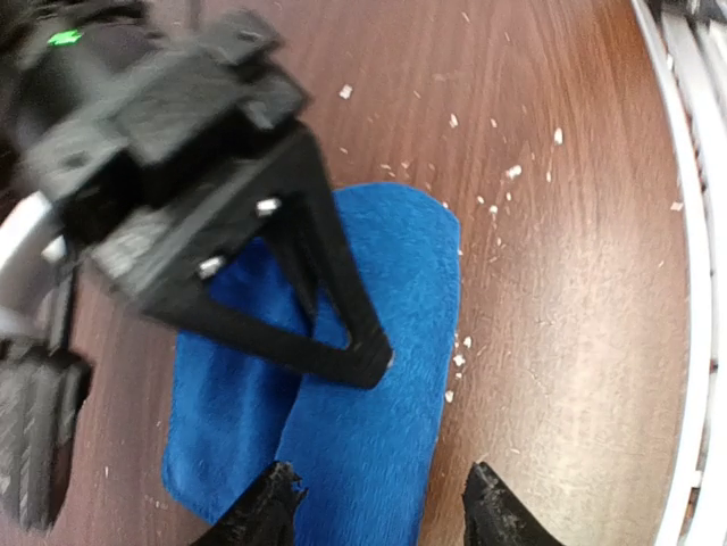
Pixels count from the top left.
Calculate the distance from pixel column 278, row 82 to pixel column 257, row 145. [millimeters] Answer in JSON.
=> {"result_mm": 16}
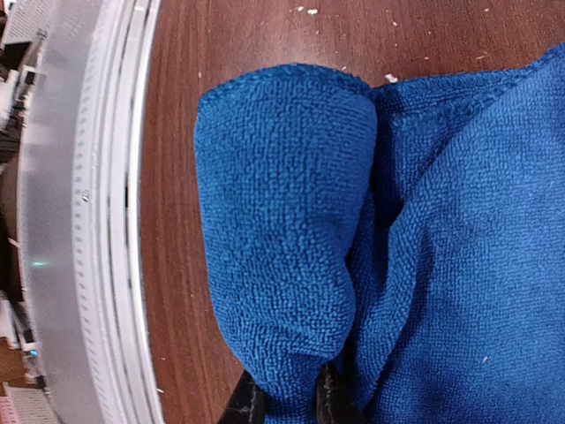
Calculate the distance from pixel column 174, row 317 to pixel column 465, row 98. [millimeters] Answer in JSON.
=> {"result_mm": 174}
